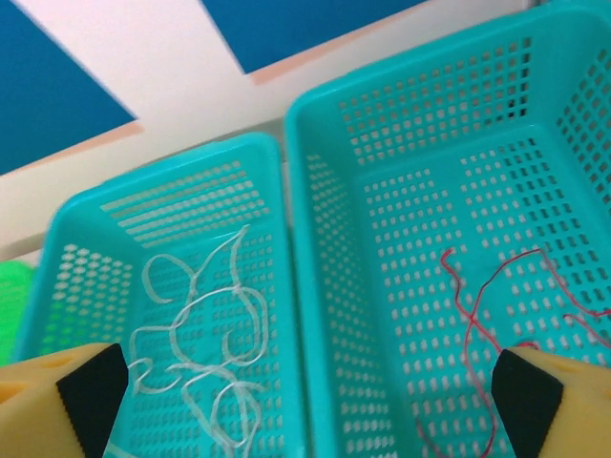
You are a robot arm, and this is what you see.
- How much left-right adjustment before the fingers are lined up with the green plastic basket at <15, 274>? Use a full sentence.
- I need to move sideways to line up with the green plastic basket at <15, 274>, and the move is 0.305 m to the left.
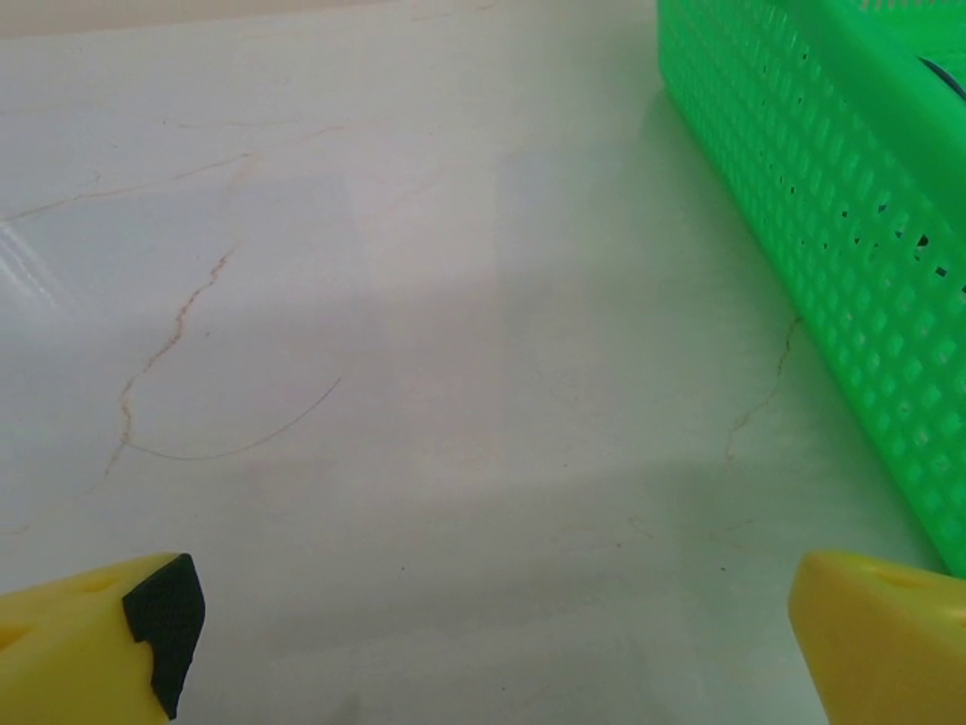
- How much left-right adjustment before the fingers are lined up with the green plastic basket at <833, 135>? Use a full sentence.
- I need to move sideways to line up with the green plastic basket at <833, 135>, and the move is 0.082 m to the right.
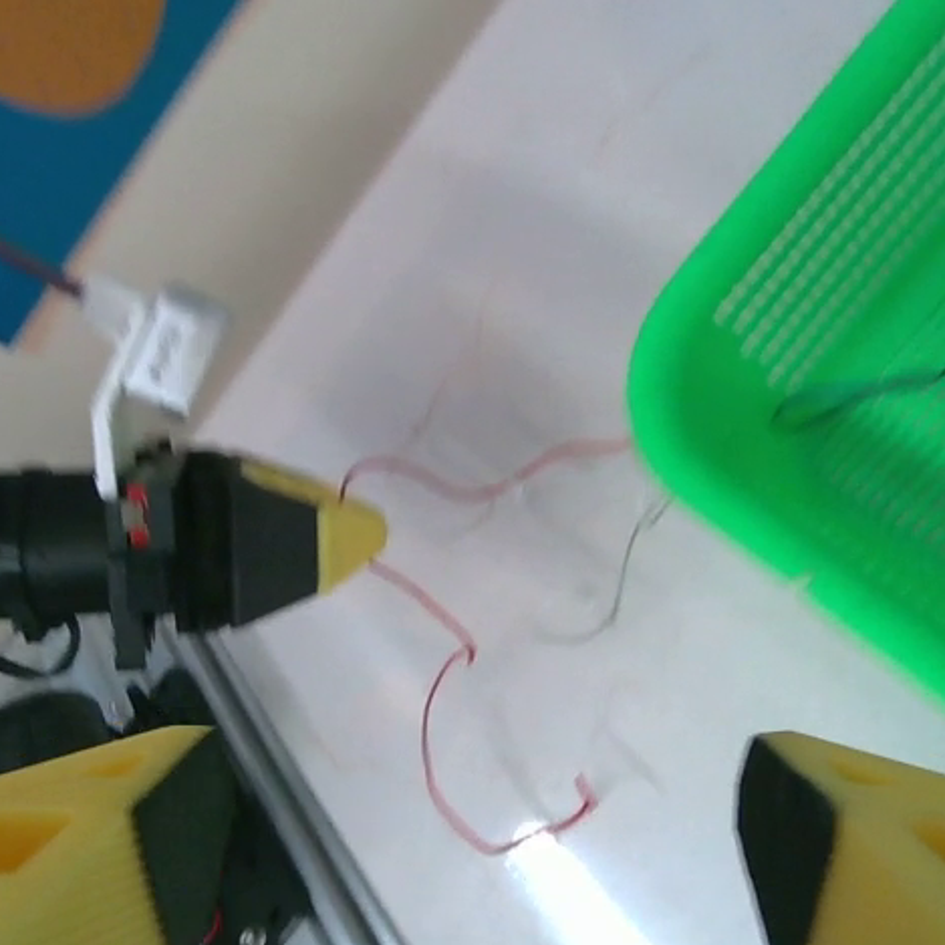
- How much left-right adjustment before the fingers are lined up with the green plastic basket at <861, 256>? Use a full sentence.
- I need to move sideways to line up with the green plastic basket at <861, 256>, and the move is 0.156 m to the right.
